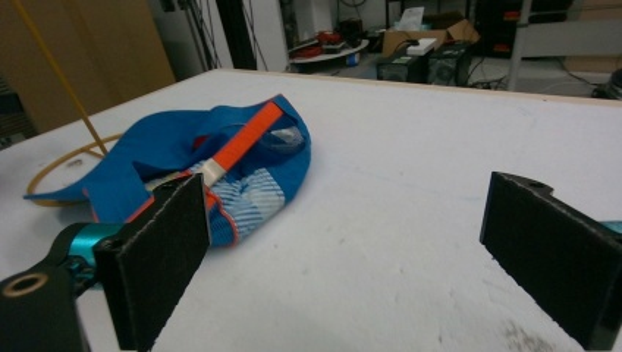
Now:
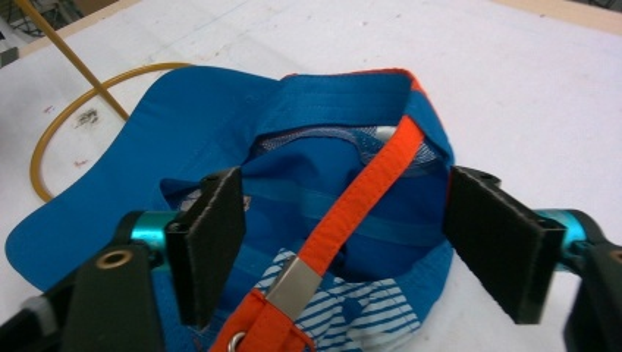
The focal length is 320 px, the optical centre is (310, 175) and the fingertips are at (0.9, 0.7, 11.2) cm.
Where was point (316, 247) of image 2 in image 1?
[222, 156]
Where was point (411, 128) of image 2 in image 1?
[274, 107]
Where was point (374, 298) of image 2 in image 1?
[254, 178]
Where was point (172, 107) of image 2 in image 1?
[140, 136]
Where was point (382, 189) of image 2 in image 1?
[259, 132]
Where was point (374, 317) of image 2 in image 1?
[254, 185]
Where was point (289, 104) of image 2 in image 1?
[216, 119]
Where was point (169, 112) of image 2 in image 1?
[138, 139]
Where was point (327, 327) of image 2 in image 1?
[229, 196]
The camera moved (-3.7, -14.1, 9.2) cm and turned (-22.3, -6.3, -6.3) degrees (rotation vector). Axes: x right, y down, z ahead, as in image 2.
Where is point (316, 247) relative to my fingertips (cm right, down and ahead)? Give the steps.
Same point in image 1: (222, 156)
Lens distortion: small
Without the rotation = (222, 156) rotated by (22.3, 6.3, 6.3) degrees = (262, 14)
Shift in y = 14 - 247 = -233 px
Pixels from centre = 14 - 175 = -161 px
Depth = (focal length * move down - pixels from centre * move ahead) / shift = (320 * (-14.1) - (-161) * 9.2) / (-233) = (-4512 - (-1481.2)) / (-233) = -3030.8 / (-233) = 13.0 cm
Right of the camera = (x - centre x) * depth / focal length = (316 - 310) * 13.0 / 320 = 0.2 cm
Down from the camera = (y - centre y) * depth / focal length = (247 - 175) * 13.0 / 320 = 2.9 cm
Offset = (right, down, depth) - fingertips = (0.2, 2.9, 13.0) - (0.9, 0.7, 11.2) = (-0.7, 2.2, 1.8) cm
Is that point where the fingertips would close? no
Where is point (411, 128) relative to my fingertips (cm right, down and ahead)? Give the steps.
Same point in image 1: (274, 107)
Lens distortion: small
Without the rotation = (274, 107) rotated by (22.3, 6.3, 6.3) degrees = (323, -45)
Shift in y = -45 - 128 = -173 px
Pixels from centre = -45 - 175 = -220 px
Depth = (focal length * move down - pixels from centre * move ahead) / shift = (320 * (-14.1) - (-220) * 9.2) / (-173) = (-4512 - (-2024)) / (-173) = -2488 / (-173) = 14.4 cm
Right of the camera = (x - centre x) * depth / focal length = (411 - 310) * 14.4 / 320 = 4.5 cm
Down from the camera = (y - centre y) * depth / focal length = (128 - 175) * 14.4 / 320 = -2.1 cm
Offset = (right, down, depth) - fingertips = (4.5, -2.1, 14.4) - (0.9, 0.7, 11.2) = (3.6, -2.8, 3.2) cm
Is that point where the fingertips would close? no
